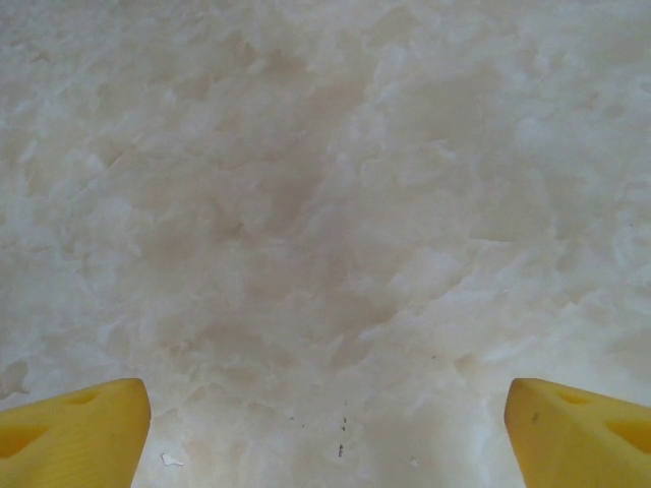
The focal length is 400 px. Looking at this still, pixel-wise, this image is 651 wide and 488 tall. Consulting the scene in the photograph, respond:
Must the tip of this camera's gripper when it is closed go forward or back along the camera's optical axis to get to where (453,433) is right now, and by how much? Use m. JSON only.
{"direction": "forward", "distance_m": 0.113}

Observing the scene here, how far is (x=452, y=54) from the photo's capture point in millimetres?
258

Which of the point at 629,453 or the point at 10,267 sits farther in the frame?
the point at 10,267

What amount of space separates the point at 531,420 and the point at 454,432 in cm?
13.7

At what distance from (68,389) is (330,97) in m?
0.28

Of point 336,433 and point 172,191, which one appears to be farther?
point 172,191

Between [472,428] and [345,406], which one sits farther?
[345,406]

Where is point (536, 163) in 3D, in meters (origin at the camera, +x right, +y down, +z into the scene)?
(0.120, -0.048, 0.225)

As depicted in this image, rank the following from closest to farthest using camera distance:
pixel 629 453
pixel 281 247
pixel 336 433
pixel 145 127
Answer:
pixel 629 453
pixel 336 433
pixel 281 247
pixel 145 127

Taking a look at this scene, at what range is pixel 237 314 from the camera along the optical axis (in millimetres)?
261

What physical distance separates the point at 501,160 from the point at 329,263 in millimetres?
119

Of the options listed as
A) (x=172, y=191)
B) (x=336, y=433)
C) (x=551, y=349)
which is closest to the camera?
(x=551, y=349)

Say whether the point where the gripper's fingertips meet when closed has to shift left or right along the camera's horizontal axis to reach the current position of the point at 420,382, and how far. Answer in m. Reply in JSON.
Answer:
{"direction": "right", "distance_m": 0.051}

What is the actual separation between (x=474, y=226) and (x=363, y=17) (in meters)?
0.17

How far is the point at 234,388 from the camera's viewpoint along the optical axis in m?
0.25

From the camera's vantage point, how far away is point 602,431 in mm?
66

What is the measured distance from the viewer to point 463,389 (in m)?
0.21

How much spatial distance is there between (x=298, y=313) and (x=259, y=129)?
138 millimetres

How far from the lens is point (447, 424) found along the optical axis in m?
0.21

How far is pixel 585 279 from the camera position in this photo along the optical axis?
0.669ft

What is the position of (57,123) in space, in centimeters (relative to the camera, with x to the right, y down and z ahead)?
(-24.8, -11.5, 36.6)

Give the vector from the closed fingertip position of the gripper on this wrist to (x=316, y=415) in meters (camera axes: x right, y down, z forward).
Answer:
(-0.006, 0.061, 0.136)

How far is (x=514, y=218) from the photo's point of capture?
0.22 m

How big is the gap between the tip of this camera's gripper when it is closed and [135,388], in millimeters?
43

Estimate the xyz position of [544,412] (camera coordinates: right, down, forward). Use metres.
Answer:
(0.044, 0.033, 0.079)

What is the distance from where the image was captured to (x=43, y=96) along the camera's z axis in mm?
383

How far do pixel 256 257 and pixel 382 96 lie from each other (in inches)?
5.39
